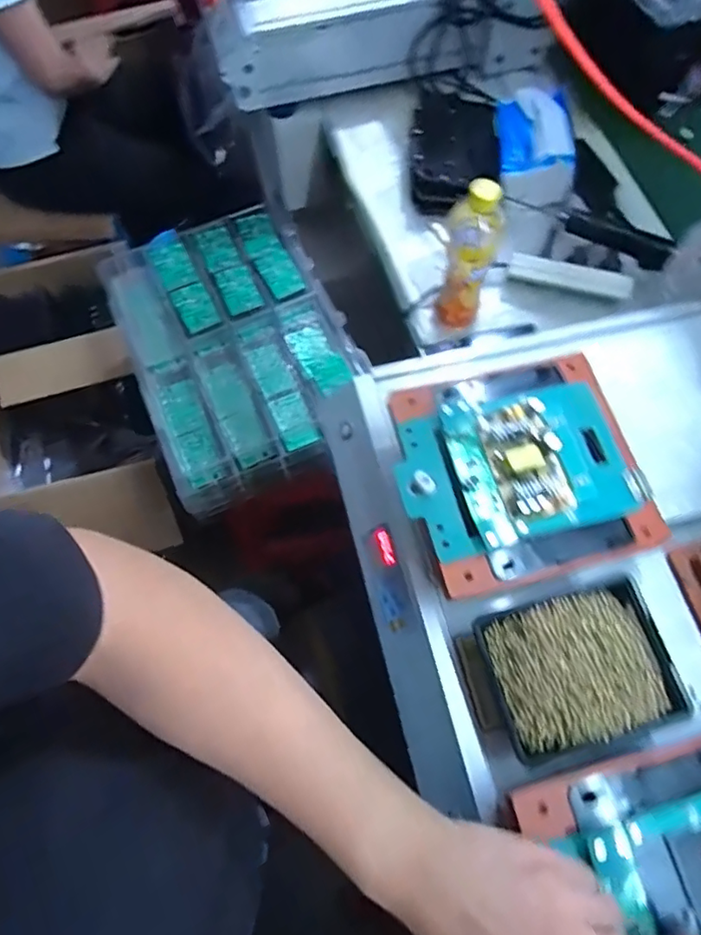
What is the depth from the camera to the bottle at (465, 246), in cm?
72.6
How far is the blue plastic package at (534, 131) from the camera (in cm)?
85.7
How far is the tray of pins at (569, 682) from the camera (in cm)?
46.2
